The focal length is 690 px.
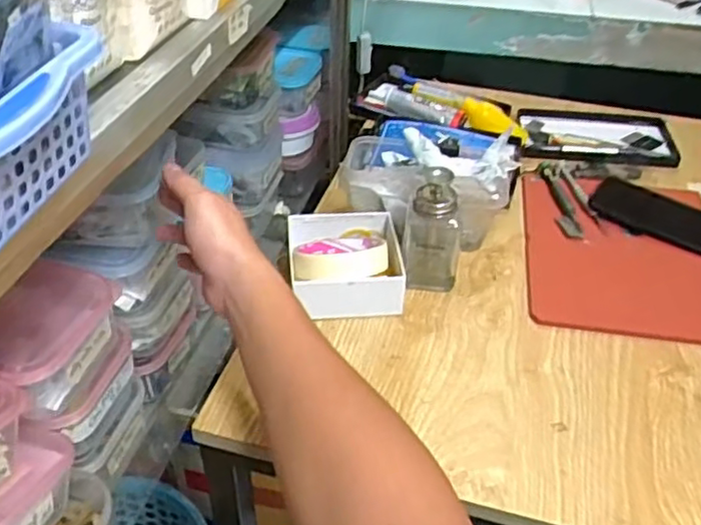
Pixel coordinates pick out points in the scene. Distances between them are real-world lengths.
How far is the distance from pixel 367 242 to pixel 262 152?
12.57 inches

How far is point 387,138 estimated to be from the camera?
2.584 feet

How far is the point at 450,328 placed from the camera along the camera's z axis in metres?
0.612

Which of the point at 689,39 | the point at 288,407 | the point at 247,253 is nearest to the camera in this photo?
the point at 288,407

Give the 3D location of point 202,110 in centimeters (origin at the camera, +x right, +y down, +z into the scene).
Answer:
(-18.6, -19.1, 86.7)

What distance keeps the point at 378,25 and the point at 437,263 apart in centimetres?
49.8

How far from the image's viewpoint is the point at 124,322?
661 mm

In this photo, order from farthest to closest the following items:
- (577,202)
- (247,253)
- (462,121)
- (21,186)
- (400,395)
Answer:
(462,121)
(577,202)
(400,395)
(247,253)
(21,186)

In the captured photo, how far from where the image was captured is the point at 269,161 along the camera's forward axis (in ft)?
3.006

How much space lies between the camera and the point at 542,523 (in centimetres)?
47.2

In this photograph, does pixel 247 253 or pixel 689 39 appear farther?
pixel 689 39

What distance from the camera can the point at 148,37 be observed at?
1.652 ft

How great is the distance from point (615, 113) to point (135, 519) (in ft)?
2.681

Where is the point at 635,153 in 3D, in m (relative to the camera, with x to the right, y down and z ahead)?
(0.325, -0.124, 0.784)

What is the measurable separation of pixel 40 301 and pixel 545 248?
48.3cm

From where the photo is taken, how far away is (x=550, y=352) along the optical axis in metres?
0.587

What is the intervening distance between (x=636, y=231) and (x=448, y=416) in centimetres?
28.2

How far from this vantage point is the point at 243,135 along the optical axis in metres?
0.878

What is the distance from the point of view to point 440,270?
25.26 inches

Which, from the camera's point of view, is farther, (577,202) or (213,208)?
(577,202)

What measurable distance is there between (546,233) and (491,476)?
0.971 feet

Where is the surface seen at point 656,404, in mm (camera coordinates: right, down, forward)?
(242, 112, 543)
